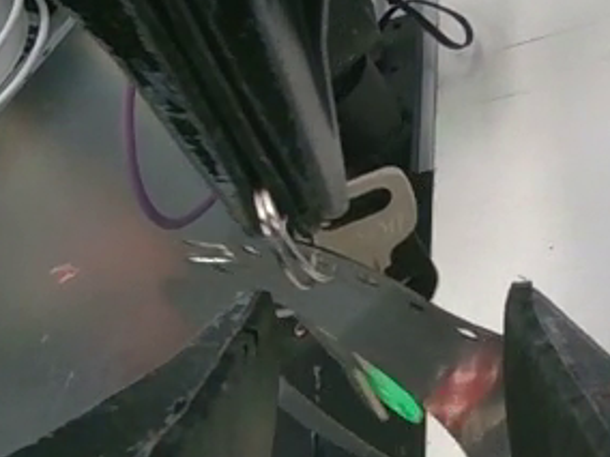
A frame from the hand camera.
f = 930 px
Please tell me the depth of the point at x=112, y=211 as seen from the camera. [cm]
68 cm
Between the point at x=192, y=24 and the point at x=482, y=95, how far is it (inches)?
18 in
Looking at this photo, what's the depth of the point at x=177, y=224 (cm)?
63 cm
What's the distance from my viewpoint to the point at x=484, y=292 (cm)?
48 cm
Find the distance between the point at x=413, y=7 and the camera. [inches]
24 in
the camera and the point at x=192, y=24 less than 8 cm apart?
No
